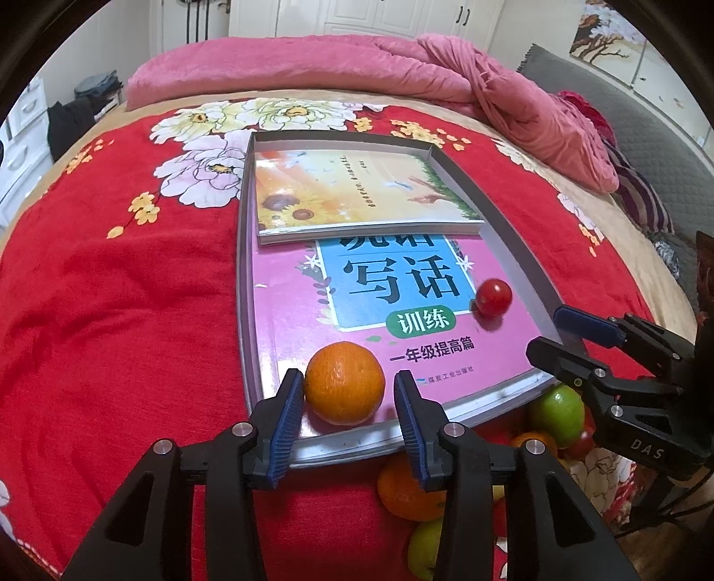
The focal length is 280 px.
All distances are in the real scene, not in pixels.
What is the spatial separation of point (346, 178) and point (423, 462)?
0.793 ft

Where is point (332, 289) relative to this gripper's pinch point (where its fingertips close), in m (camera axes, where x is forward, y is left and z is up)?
(0.047, 0.012, 0.045)

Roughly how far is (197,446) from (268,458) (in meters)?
0.026

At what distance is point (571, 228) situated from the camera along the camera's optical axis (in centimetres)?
29.9

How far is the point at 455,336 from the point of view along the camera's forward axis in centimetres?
17.4

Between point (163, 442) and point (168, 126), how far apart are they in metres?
0.412

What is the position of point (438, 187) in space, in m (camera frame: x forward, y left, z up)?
(0.269, -0.094, 0.128)

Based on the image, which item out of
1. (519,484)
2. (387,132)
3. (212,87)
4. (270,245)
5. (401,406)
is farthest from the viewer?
(212,87)

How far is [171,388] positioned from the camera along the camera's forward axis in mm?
127

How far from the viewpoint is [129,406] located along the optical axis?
0.368ft

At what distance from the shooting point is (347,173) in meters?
0.249

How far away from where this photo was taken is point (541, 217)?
291 millimetres

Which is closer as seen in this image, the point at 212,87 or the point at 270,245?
the point at 270,245

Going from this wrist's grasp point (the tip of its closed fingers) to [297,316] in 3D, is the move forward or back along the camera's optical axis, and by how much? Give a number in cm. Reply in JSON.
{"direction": "forward", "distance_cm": 3.2}

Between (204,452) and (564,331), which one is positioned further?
(564,331)

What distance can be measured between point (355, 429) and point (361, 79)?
690 millimetres

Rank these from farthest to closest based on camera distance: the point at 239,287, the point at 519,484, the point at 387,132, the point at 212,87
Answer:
the point at 212,87 > the point at 387,132 > the point at 239,287 > the point at 519,484

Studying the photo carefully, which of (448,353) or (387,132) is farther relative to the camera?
(387,132)

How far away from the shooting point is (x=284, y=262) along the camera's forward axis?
0.600ft

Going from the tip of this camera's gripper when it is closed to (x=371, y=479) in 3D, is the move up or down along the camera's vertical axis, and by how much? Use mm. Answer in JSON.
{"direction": "down", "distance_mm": 54}

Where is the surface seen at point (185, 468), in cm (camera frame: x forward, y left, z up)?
(6.1, 5.0, -4.9)

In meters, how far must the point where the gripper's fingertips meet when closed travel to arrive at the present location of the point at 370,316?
0.051

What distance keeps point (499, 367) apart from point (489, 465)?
0.122 metres

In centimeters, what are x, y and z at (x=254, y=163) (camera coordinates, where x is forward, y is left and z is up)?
(23.1, 9.5, 13.8)

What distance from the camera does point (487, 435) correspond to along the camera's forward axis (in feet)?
0.473

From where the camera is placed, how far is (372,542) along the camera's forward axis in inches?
4.05

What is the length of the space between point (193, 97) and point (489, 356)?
2.356 ft
